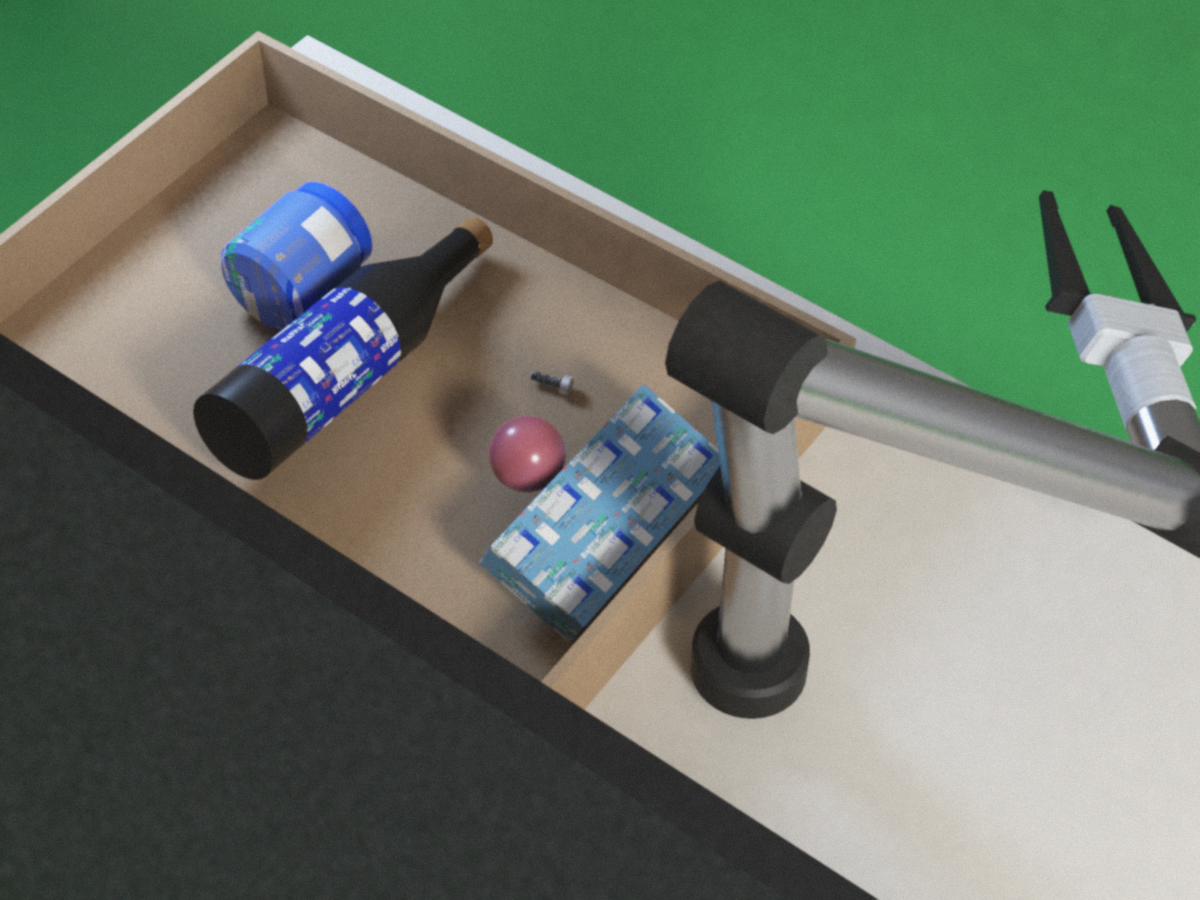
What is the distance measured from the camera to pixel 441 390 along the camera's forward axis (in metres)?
1.690

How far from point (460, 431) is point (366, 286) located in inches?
5.21

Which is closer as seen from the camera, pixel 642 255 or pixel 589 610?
pixel 589 610

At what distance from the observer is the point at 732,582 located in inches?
55.94

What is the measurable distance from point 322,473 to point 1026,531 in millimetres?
531

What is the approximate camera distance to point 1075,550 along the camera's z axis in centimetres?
160.0

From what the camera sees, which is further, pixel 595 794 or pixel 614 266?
pixel 614 266

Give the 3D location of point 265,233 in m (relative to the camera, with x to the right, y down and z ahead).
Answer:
(-0.260, -0.168, 1.678)

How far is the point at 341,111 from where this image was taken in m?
1.836

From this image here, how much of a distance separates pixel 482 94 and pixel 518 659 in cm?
155.4

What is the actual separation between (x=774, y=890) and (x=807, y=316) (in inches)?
35.75

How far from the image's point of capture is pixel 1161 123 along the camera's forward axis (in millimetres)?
2920

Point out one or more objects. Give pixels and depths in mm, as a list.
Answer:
- bottle [330, 355]: 1605 mm
- bolt [554, 382]: 1683 mm

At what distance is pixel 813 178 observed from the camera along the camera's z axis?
284.8 centimetres

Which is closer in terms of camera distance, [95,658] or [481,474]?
[95,658]

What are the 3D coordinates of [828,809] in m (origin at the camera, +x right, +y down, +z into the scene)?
(0.155, 0.243, 1.461)

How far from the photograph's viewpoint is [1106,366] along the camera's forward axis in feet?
4.976

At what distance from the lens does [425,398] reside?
1685 millimetres
